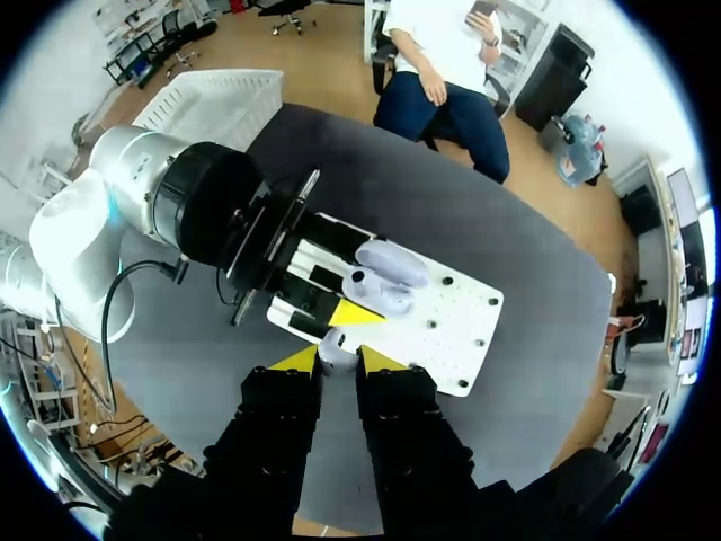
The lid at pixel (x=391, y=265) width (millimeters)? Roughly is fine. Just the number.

21

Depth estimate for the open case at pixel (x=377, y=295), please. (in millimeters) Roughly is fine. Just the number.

147

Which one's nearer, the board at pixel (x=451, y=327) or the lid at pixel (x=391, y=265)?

lid

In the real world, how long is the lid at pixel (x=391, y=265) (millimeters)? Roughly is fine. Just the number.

47

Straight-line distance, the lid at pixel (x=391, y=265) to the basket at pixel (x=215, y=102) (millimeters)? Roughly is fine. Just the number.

552

